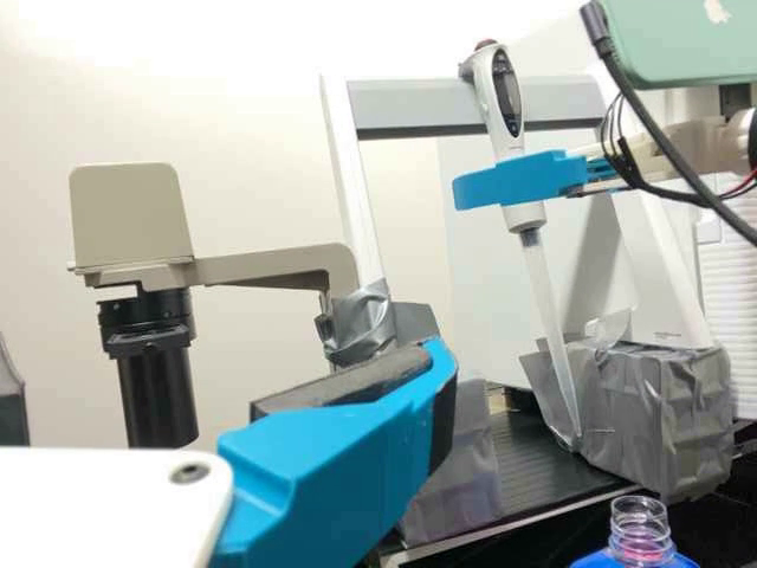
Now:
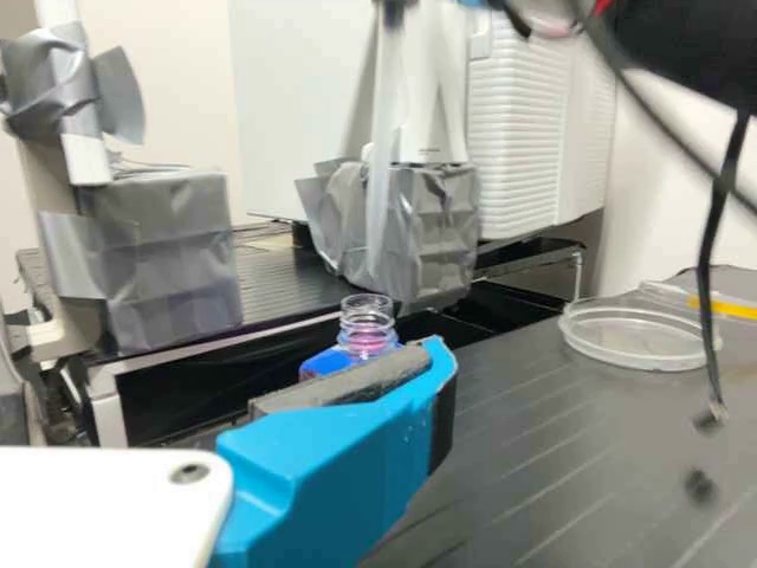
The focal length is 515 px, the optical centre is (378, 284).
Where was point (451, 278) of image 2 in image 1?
[709, 464]
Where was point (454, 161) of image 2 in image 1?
[700, 347]
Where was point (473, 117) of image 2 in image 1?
[709, 296]
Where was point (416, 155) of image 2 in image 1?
[653, 337]
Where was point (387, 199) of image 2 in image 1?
[629, 384]
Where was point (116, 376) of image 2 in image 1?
[399, 565]
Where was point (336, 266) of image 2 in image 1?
[569, 443]
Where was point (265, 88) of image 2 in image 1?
[479, 269]
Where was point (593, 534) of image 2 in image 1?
out of view
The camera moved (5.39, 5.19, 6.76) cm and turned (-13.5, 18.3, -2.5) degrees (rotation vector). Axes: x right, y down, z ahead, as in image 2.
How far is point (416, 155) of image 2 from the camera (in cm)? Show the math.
Same point in image 1: (653, 337)
Lens distortion: small
Without the rotation = (653, 337) rotated by (13.5, -18.3, 2.5) degrees = (467, 222)
Shift in y = 222 − 155 = 67 px
Pixels from centre = 222 − 284 = -62 px
Depth = (focal length × move down − pixels from centre × move ahead) ÷ shift = (515 × 5.19 − (-62) × 6.76) ÷ 67 = (2672.85 − (-419.12)) ÷ 67 = 3091.97 ÷ 67 = 46.1 cm
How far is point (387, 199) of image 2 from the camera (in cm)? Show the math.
Same point in image 1: (629, 384)
Lens distortion: small
Without the rotation = (629, 384) rotated by (13.5, -18.3, 2.5) degrees = (443, 263)
Shift in y = 263 − 199 = 64 px
Pixels from centre = 263 − 284 = -21 px
Depth = (focal length × move down − pixels from centre × move ahead) ÷ shift = (515 × 5.19 − (-21) × 6.76) ÷ 64 = (2672.85 − (-141.96)) ÷ 64 = 2814.81 ÷ 64 = 44.0 cm
